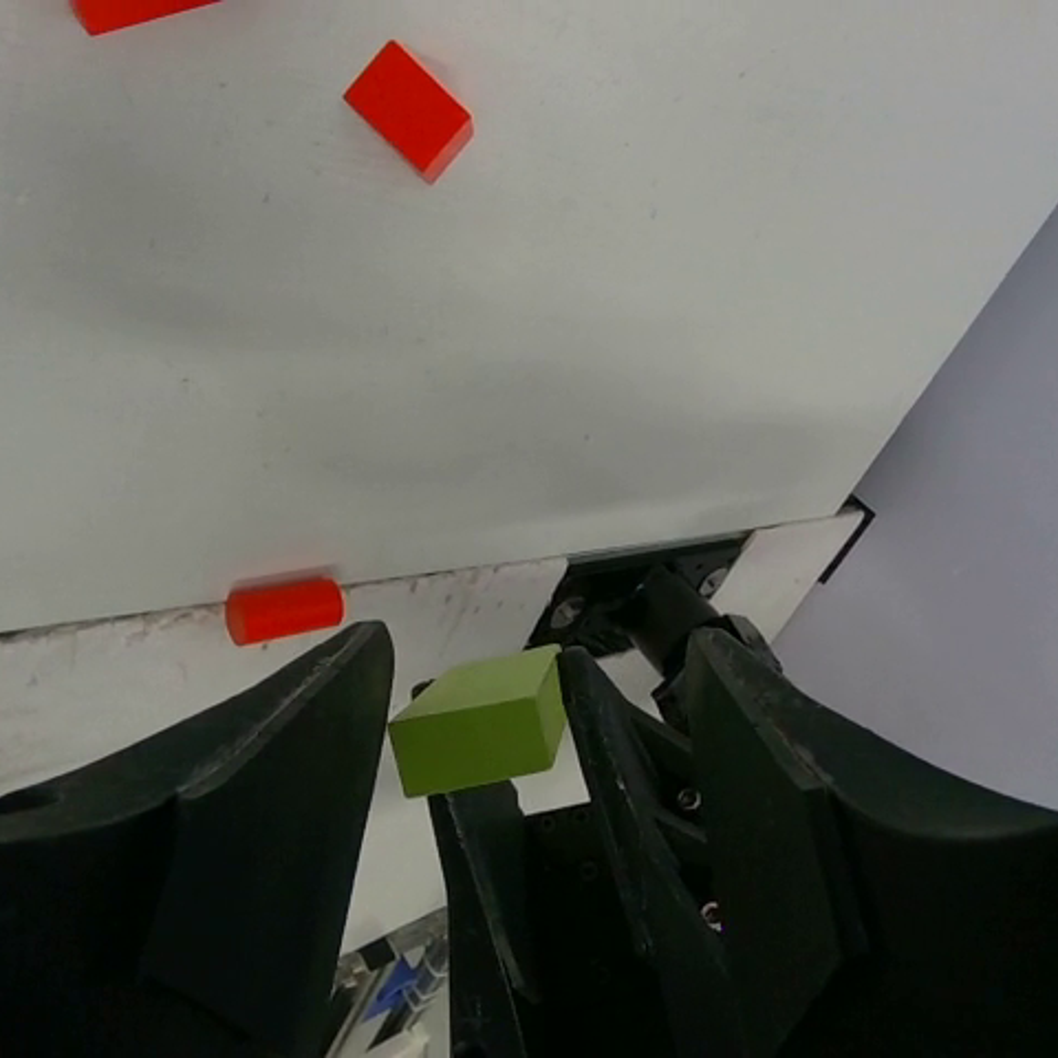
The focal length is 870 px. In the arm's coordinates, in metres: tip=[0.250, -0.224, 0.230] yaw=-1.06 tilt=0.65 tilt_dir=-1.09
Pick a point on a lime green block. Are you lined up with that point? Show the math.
Lime green block: at (488, 721)
Where the gripper would land if it went straight down: (131, 155)
Error right in the picture ≈ -0.016 m, ignoring height (the point only appears right of the landing spot because of the viewpoint)
Error up in the picture ≈ 0.002 m
Picture right, in the arm's axes = (cos(yaw), sin(yaw)) = (cos(-1.06), sin(-1.06)) = (0.489, -0.872)
Picture up, in the arm's axes = (-sin(yaw), cos(yaw)) = (0.872, 0.489)
Move = error right × picture right + error up × picture up = -0.016 × (0.489, -0.872) + 0.002 × (0.872, 0.489) = (-0.006, 0.015) m
Goal = tip + move = (0.250, -0.224) + (-0.006, 0.015) = (0.244, -0.209) m
Distance to move = √((-0.006)² + 0.015²) = 0.016 m
Lined up (within 0.02 m)? 0.016 < 0.02, so yes
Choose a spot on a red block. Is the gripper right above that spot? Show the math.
Red block: at (395, 93)
Where the gripper would land if it went straight down: (131, 155)
Error right in the picture ≈ 0.083 m
Error up in the picture ≈ -0.001 m
Picture right, in the arm's axes = (cos(yaw), sin(yaw)) = (cos(-1.06), sin(-1.06)) = (0.489, -0.872)
Picture up, in the arm's axes = (-sin(yaw), cos(yaw)) = (0.872, 0.489)
Move = error right × picture right + error up × picture up = 0.083 × (0.489, -0.872) + (-0.001) × (0.872, 0.489) = (0.040, -0.073) m
Goal = tip + move = (0.250, -0.224) + (0.040, -0.073) = (0.290, -0.297) m
Distance to move = √(0.040² + (-0.073)²) = 0.083 m
Lined up (within 0.02 m)? 0.083 ≥ 0.02, so no
